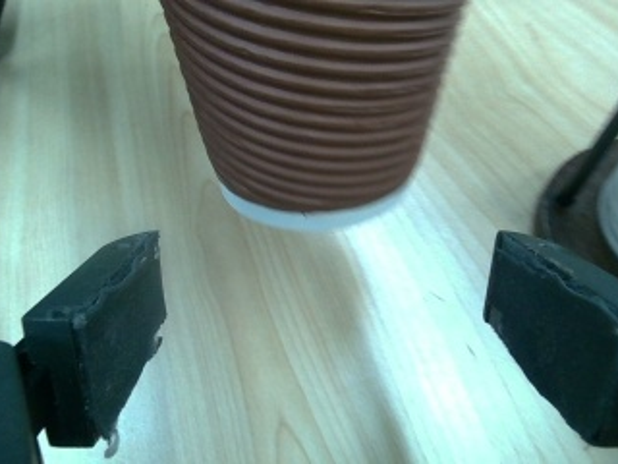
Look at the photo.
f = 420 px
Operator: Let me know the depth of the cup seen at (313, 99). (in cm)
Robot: Roughly 9.0 centimetres from the viewpoint.
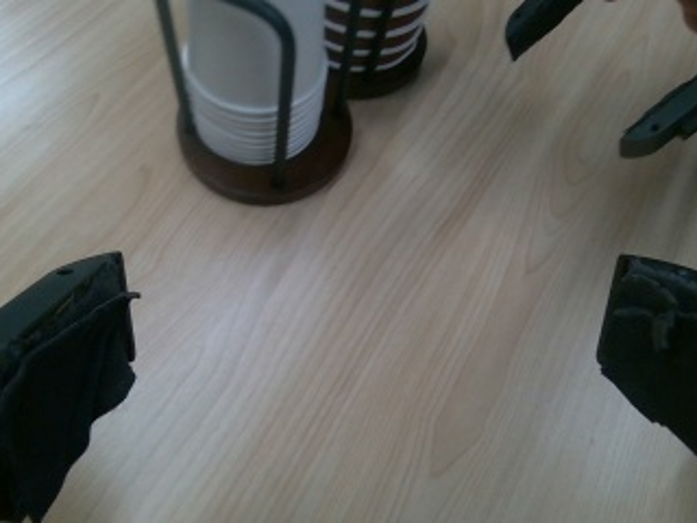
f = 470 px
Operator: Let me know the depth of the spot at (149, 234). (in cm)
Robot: Roughly 25.7 centimetres from the viewpoint.
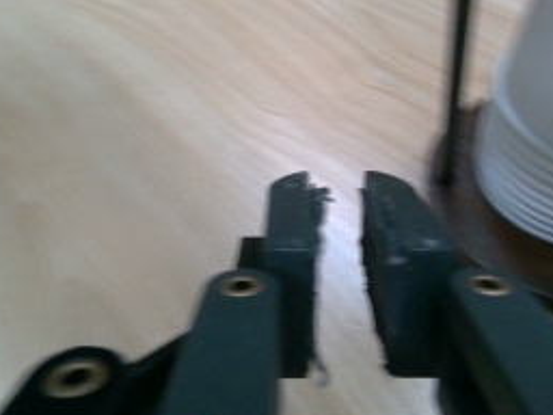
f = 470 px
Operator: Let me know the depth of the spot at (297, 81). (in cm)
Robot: Roughly 26.4 centimetres from the viewpoint.
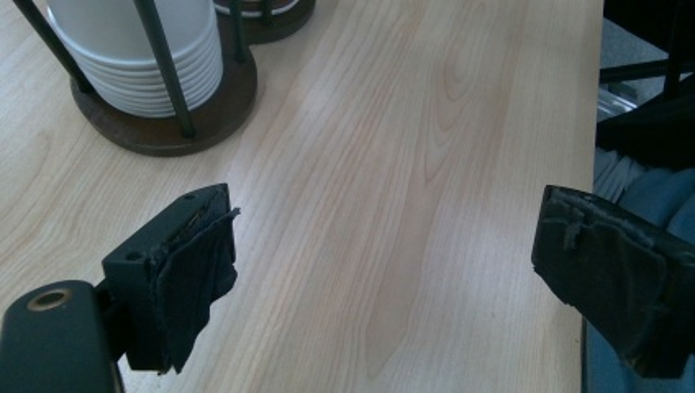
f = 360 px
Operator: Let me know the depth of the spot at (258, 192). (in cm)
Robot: Roughly 21.7 centimetres from the viewpoint.
